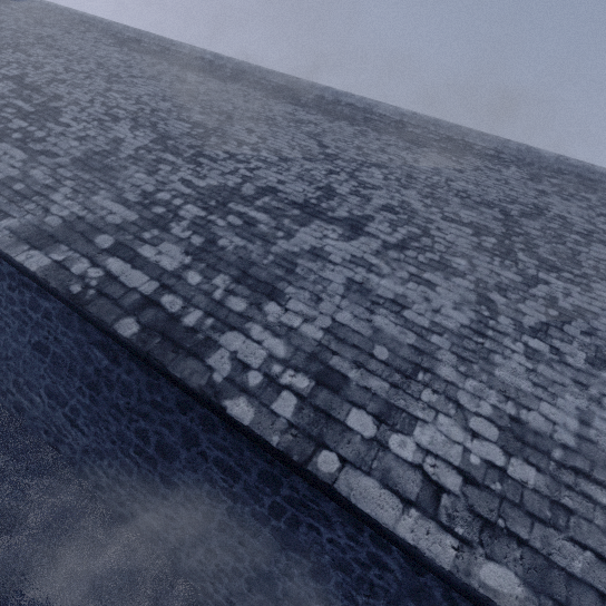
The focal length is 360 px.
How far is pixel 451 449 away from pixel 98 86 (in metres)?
12.4

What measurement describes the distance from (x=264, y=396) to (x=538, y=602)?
3.25 meters

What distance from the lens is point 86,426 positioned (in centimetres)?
551

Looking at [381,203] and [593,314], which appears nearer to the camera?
[593,314]

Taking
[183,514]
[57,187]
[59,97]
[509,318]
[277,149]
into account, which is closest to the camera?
[183,514]

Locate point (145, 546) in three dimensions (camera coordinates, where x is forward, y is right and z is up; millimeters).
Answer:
(5168, -2219, -3411)

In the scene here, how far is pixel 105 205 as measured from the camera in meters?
6.60

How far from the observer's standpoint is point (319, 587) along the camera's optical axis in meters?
4.18

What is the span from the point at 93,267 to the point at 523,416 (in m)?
6.42

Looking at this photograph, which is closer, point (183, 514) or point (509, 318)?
point (183, 514)

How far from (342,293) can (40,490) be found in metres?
5.19

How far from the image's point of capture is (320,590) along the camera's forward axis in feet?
13.7

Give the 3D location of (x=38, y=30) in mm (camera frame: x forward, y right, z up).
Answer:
(12643, -9630, 9930)

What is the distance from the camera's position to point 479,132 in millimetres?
8931

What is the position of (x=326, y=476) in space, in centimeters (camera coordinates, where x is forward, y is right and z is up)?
(391, 26, -185)

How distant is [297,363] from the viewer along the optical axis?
4731 millimetres

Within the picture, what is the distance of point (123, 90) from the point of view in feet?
32.6

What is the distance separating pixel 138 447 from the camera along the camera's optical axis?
5125 mm

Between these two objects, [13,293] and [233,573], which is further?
[13,293]

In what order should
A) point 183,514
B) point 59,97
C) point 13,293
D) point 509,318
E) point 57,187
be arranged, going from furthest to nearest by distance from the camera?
point 59,97, point 57,187, point 13,293, point 509,318, point 183,514

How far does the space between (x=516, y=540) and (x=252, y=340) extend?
142 inches

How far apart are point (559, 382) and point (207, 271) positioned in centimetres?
520

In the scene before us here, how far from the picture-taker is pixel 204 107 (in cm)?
966
